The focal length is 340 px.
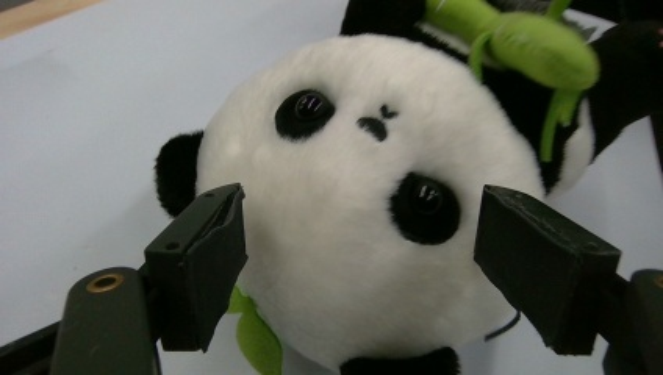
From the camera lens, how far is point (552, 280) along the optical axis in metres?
0.068

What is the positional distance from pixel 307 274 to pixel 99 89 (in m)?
0.224

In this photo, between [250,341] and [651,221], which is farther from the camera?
[651,221]

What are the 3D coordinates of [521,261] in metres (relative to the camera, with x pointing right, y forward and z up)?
(0.044, 0.077, -0.017)

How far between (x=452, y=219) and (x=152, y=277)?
9.5 centimetres

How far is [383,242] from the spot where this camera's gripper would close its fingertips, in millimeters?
14

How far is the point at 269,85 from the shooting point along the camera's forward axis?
0.135m

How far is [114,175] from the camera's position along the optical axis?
19.9cm

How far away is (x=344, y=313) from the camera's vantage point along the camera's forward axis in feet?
0.377

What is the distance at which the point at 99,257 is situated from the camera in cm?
16.9

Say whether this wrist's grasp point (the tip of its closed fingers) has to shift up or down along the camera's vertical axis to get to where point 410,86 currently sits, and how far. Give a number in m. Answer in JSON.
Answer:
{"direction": "up", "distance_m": 0.044}

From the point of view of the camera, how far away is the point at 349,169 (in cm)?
11.8

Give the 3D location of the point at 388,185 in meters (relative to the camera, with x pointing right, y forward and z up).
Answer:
(0.020, 0.118, 0.001)

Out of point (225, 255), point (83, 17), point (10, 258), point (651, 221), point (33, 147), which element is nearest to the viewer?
point (225, 255)

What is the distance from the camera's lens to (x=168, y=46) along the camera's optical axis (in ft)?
0.929

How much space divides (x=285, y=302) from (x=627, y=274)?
224mm

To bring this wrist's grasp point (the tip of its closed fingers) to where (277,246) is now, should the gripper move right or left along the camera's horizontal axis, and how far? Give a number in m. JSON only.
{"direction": "left", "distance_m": 0.029}

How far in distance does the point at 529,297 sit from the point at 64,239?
20.4 cm

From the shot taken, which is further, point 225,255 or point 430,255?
point 430,255

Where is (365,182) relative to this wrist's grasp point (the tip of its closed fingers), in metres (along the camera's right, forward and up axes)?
(0.002, 0.003, 0.009)

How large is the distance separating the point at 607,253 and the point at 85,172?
0.780ft

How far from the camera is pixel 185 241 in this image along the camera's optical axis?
65 mm

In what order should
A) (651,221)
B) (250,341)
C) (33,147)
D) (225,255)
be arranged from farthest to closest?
(651,221)
(33,147)
(250,341)
(225,255)

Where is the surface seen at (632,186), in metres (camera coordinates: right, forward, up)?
(0.236, 0.264, 0.001)

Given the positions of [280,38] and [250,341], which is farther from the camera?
[280,38]

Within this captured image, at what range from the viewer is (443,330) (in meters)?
0.117

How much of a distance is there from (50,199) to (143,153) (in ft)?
0.172
